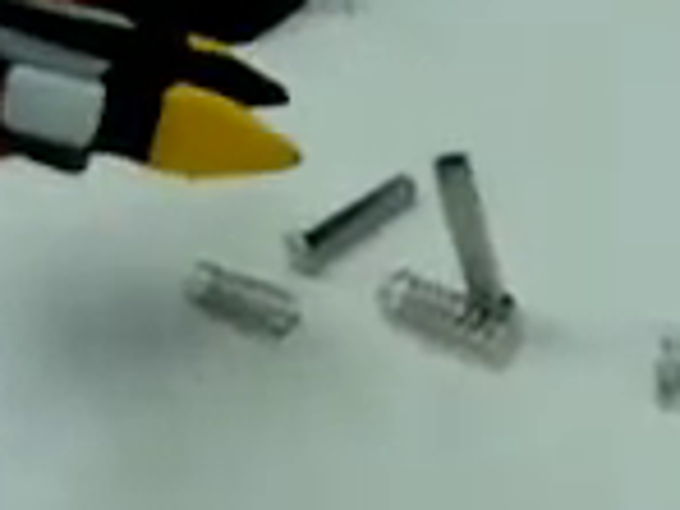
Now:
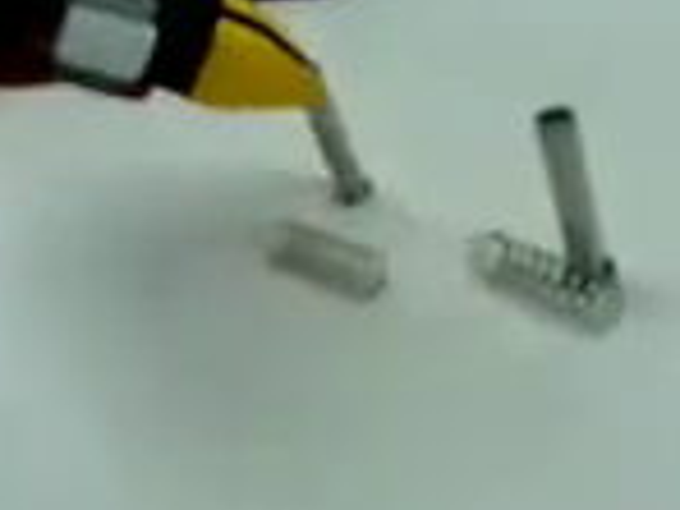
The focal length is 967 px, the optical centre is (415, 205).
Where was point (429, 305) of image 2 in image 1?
[339, 342]
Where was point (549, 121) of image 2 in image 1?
[447, 165]
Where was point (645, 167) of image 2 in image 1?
[545, 206]
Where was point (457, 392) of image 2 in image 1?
[364, 422]
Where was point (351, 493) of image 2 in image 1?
out of view
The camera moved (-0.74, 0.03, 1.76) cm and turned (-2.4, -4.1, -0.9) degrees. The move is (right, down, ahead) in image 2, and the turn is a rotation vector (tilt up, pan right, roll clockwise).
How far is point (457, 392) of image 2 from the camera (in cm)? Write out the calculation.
In image 1: (364, 422)
Lens distortion: small
Without the rotation = (364, 422) rotated by (2.4, 4.1, 0.9) degrees = (430, 379)
Disparity in x = 430 − 457 = -27 px
Pixels from centre = 430 − 415 = 15 px
Depth = (focal length × move right − pixels from centre × move ahead) / disparity = (967 × (-0.74) − 15 × 1.76) / (-27) = (-715.58 − 26.4) / (-27) = -741.98 / (-27) = 27.5 cm
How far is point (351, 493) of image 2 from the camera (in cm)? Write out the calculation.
In image 1: out of view, so can't triangulate
Depth by eye ≈ 24.9 cm
